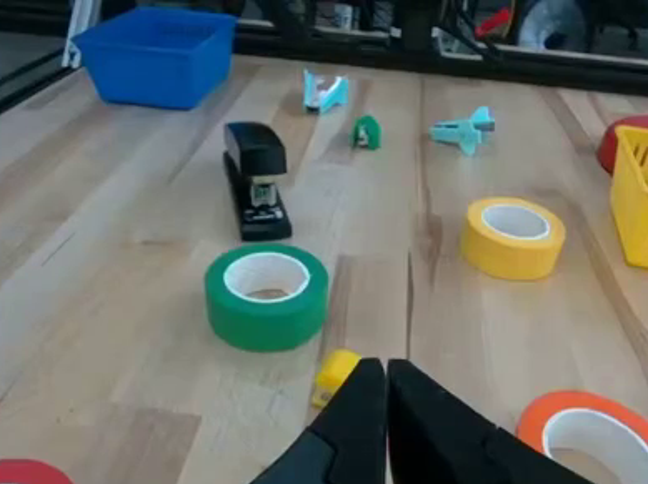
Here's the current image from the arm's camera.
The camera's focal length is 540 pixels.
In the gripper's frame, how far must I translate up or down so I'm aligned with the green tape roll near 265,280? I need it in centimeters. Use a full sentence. In the gripper's own frame, the vertical correction needed to align with the green tape roll near 265,280 is 4.0 cm down.
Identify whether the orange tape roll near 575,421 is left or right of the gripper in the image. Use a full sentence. Relative to the end effector, the orange tape roll near 575,421 falls on the right.
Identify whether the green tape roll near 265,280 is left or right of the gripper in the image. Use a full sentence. Relative to the end effector, the green tape roll near 265,280 falls on the left.
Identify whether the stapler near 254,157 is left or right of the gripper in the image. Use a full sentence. Relative to the end effector, the stapler near 254,157 falls on the left.
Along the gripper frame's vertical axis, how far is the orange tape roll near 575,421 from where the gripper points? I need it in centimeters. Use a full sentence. The gripper's vertical error to the orange tape roll near 575,421, expressed in its own frame, is 7.2 cm down.
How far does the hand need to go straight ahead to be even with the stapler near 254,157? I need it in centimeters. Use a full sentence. The gripper's remaining advance to be level with the stapler near 254,157 is 23.5 cm.
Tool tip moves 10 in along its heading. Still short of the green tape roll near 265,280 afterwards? Nope.
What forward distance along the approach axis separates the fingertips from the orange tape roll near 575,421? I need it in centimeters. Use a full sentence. Depth-wise, along the approach, the orange tape roll near 575,421 lies in front of the fingers by 9.6 cm.
